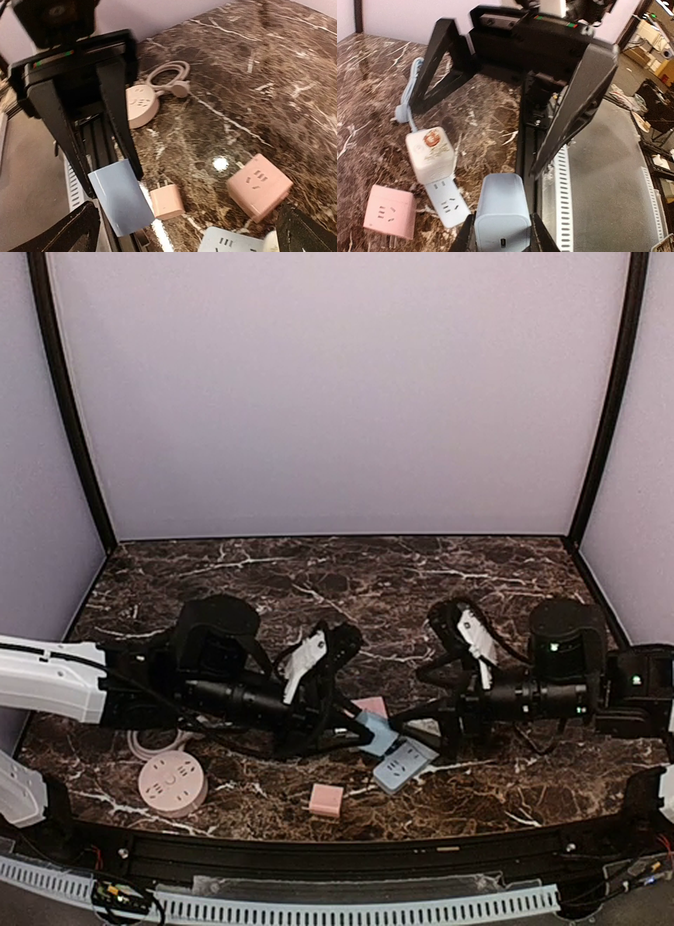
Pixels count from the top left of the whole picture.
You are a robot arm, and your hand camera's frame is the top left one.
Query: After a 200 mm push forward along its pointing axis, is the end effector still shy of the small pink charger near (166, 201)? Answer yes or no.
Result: no
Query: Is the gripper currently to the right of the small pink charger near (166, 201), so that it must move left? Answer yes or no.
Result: yes
